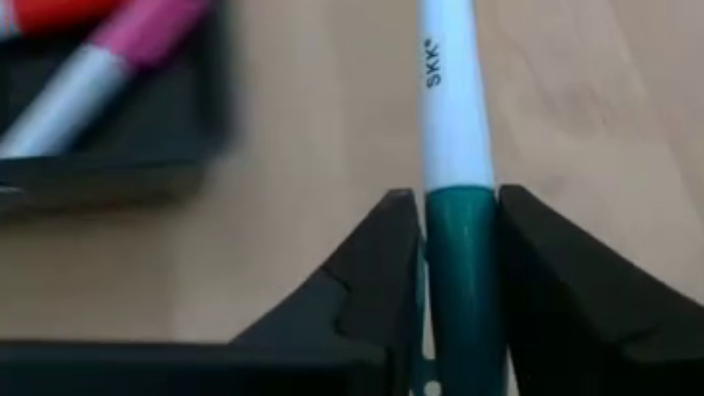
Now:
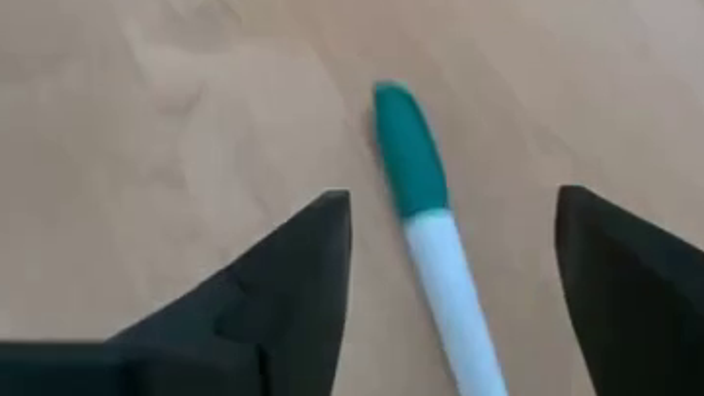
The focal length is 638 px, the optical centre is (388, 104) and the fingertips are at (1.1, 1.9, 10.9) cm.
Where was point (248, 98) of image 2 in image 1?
[609, 191]
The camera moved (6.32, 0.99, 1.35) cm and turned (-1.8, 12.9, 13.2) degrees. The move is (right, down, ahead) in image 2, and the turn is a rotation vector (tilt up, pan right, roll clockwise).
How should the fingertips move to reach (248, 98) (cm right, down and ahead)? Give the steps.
Same point in image 1: (609, 191)
Lens distortion: small
With the camera's turn undone = (609, 191) rotated by (1.8, -12.9, -13.2) degrees = (469, 133)
Parallax in x = 469 - 248 = 221 px
Pixels from centre = 469 - 388 = 81 px
Depth = (focal length * move right - pixels from centre * move ahead) / parallax = (638 * 6.32 - 81 * 1.35) / 221 = (4032.16 - 109.35) / 221 = 3922.81 / 221 = 17.8 cm
Right of the camera = (x - centre x) * depth / focal length = (248 - 388) * 17.8 / 638 = -3.9 cm
Down from the camera = (y - centre y) * depth / focal length = (98 - 104) * 17.8 / 638 = -0.2 cm
Offset = (right, down, depth) - fingertips = (-3.9, -0.2, 17.8) - (1.1, 1.9, 10.9) = (-5.0, -2.1, 6.9) cm
Would closing now pinch that exact spot? no
